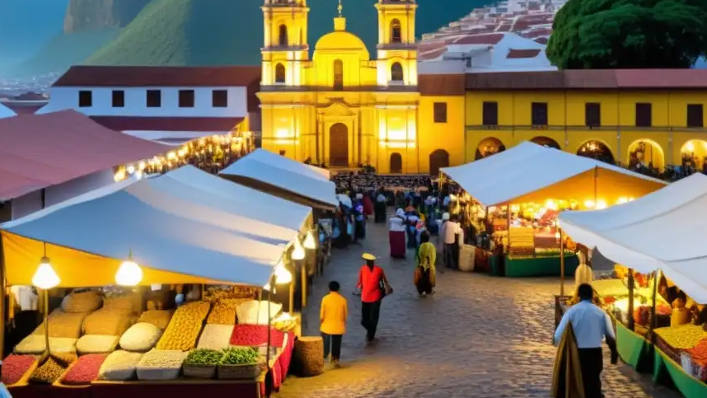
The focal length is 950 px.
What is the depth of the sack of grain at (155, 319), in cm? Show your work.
Edges: (137, 320), (170, 320)
True size ≈ 36.7 cm
Size in the image = 170 - 137 = 33 px
Distance from the camera = focal length · true size / size in the image = 950 · 36.7 / 33 = 1056.5 cm
